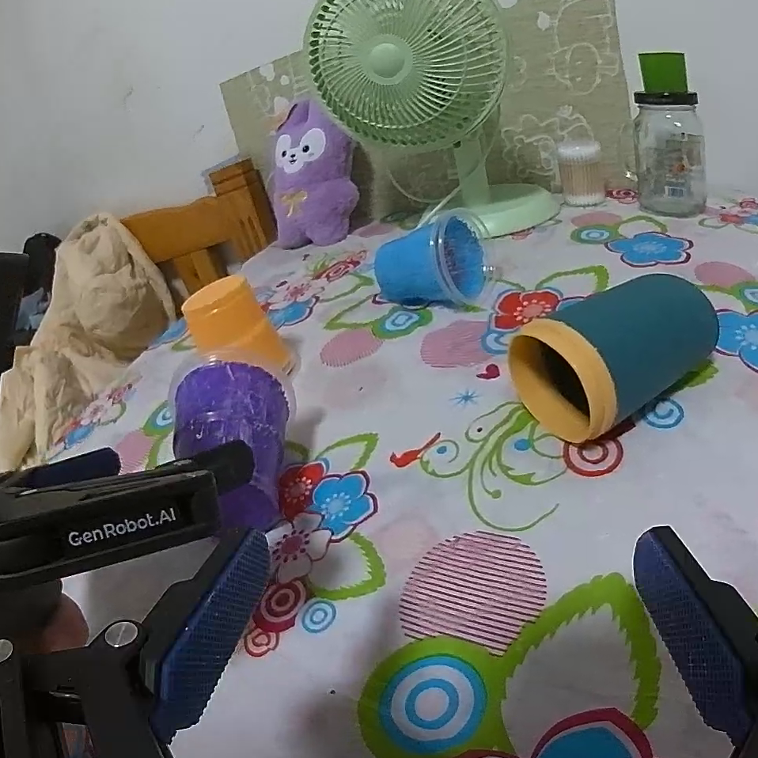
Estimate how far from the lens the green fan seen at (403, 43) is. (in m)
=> 0.358 meters
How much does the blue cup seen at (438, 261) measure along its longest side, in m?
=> 0.094 meters
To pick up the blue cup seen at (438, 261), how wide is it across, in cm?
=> 6.6 centimeters
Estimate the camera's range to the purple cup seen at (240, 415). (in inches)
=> 8.3 inches
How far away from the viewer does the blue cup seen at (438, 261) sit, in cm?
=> 34.7 centimeters
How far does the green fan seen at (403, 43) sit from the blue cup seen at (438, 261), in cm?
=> 22.7 centimeters
